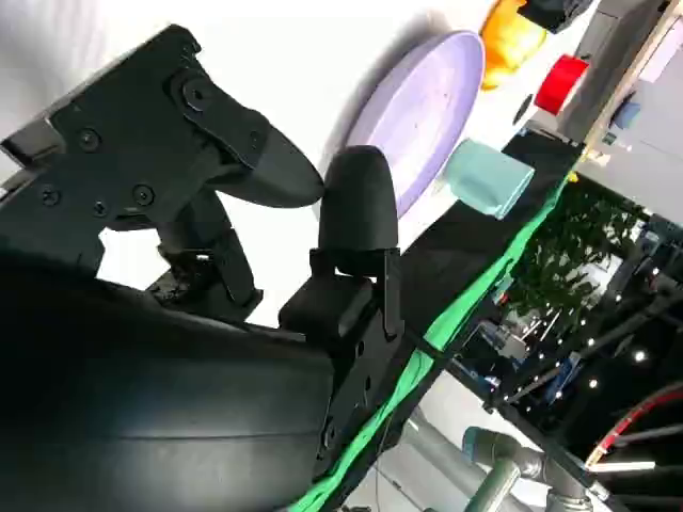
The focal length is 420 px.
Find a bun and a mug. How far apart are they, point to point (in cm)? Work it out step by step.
Bun: at (506, 38), depth ≈ 37.9 cm
Mug: at (487, 176), depth ≈ 52.5 cm
Difference across the image ≈ 10.3 cm
Depth difference = 52.5 - 37.9 = 14.6 cm
Distance = sqrt(difference across the image^2 + depth difference^2) = sqrt(10.3^2 + 14.6^2) = 17.9 cm
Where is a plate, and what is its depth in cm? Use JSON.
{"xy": [427, 107], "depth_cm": 37.7}
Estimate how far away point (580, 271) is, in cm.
401.1
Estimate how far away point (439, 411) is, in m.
1.69
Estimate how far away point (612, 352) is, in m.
4.47
